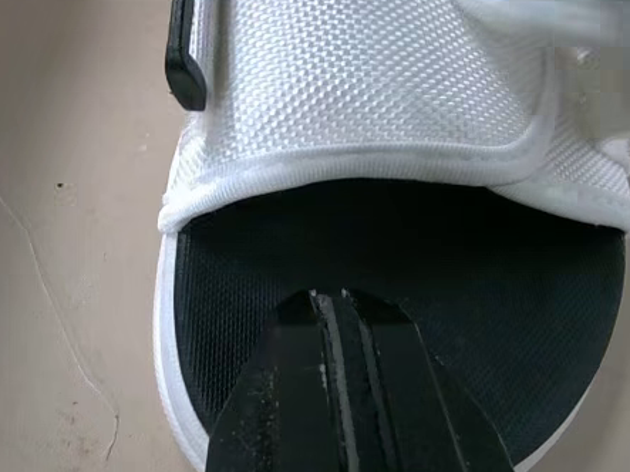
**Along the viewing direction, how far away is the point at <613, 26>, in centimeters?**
9.0 centimeters.

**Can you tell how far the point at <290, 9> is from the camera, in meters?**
0.102 meters.

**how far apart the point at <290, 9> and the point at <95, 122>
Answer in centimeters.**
6.4 centimeters.

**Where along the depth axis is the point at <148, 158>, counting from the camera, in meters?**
0.135 meters.

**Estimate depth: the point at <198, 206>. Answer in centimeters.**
9.9 centimeters.

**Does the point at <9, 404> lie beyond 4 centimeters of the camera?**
Yes.

